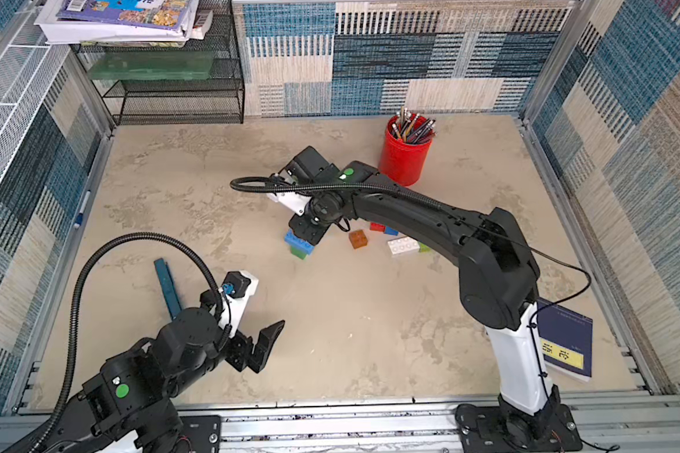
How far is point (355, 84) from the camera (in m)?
1.192
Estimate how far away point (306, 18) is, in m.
1.039
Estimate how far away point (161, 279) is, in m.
0.907
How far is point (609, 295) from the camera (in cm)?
96.0
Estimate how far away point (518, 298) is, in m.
0.543
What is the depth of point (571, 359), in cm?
81.7
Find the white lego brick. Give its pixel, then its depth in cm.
(403, 245), 96.2 cm
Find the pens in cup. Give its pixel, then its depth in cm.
(412, 128), 103.8 cm
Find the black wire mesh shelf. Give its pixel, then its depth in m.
(195, 79), 0.961 m
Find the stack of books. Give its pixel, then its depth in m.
(112, 3), 0.808 m
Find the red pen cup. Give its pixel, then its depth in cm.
(407, 140), 104.6 cm
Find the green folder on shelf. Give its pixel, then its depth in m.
(100, 65), 1.009 m
